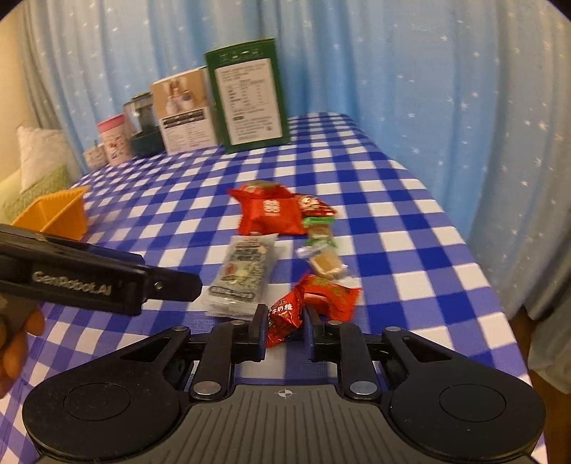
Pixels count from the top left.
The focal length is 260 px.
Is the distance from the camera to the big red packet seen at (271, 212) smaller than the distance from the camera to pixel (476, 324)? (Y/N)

N

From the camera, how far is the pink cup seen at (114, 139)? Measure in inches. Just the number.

23.0

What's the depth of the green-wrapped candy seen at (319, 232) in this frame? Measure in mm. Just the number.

239

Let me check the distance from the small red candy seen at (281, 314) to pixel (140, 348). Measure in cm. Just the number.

7.8

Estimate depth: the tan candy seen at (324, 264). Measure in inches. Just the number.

8.2

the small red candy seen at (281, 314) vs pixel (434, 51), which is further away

pixel (434, 51)

